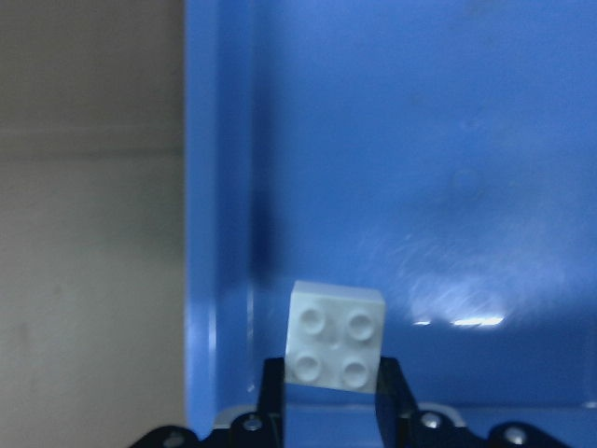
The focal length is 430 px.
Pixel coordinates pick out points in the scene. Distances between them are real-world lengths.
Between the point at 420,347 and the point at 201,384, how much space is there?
4.21 inches

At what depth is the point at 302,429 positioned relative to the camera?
0.715ft

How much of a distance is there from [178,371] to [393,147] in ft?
0.514

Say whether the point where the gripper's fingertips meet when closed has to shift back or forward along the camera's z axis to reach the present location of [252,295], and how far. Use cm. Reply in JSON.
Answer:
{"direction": "forward", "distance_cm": 5.5}

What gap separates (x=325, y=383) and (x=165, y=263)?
0.354 ft

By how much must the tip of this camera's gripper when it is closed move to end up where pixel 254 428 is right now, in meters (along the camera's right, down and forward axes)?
(-0.024, -0.006, -0.051)

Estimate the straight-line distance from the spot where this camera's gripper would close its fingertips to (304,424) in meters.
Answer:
0.073

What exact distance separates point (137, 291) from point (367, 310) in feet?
0.418

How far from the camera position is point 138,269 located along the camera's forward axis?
0.217 metres

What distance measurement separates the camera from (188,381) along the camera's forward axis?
19.5 centimetres

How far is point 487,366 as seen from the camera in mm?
216

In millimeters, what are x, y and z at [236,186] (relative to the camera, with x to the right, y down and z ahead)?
(-32, -18, 210)

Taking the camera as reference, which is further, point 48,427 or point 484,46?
point 48,427

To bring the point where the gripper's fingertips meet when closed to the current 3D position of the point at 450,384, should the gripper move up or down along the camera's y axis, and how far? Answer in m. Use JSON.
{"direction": "down", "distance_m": 0.023}

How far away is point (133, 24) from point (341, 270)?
6.10 inches

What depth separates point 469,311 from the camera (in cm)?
21.3

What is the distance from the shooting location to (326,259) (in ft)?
0.697

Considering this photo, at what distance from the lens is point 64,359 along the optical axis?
22.2 centimetres

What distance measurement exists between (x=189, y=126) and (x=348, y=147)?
74 mm

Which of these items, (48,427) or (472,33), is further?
(48,427)

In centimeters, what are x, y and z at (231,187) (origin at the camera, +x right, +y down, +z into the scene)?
(-3.4, -1.8, 20.9)

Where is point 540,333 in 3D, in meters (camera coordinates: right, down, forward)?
(0.118, 0.055, 0.213)

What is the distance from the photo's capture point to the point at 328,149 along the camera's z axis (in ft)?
0.686

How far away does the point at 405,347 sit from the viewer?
21.5 cm
